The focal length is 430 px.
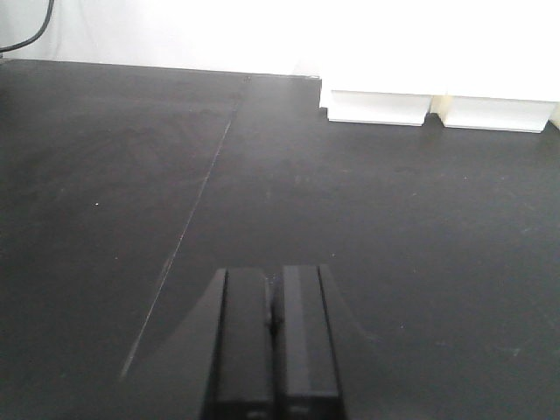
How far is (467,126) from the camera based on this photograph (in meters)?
0.58

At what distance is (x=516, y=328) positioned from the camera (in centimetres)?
30.1

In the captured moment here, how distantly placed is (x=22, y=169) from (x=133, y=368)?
293 millimetres

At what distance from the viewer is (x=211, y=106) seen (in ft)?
2.04

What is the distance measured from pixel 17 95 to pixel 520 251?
0.66 meters

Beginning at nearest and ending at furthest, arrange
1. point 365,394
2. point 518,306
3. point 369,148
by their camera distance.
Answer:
point 365,394 → point 518,306 → point 369,148

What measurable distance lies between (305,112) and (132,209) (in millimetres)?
305

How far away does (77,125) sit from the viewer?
55.1 centimetres

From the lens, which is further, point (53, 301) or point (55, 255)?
point (55, 255)

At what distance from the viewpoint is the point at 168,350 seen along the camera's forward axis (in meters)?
0.08

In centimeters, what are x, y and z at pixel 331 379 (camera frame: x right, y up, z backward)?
(1.0, -3.1, -7.2)

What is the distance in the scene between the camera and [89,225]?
0.38 m

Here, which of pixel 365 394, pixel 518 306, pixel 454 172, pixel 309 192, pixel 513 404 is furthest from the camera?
pixel 454 172

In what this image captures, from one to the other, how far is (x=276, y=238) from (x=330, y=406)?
0.30 m

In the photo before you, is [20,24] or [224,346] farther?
[20,24]

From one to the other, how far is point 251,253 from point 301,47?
1.638 ft

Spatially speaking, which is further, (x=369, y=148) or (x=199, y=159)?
(x=369, y=148)

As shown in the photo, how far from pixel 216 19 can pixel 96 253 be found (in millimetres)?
519

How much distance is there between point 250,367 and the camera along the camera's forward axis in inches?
3.03

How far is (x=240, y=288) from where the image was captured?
0.331 ft

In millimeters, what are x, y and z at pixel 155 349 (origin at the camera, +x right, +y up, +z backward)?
(-73, -100, -274)

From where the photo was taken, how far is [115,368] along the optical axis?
0.859 ft

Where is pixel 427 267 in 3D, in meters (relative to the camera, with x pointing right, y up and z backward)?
(0.124, -0.061, -0.348)
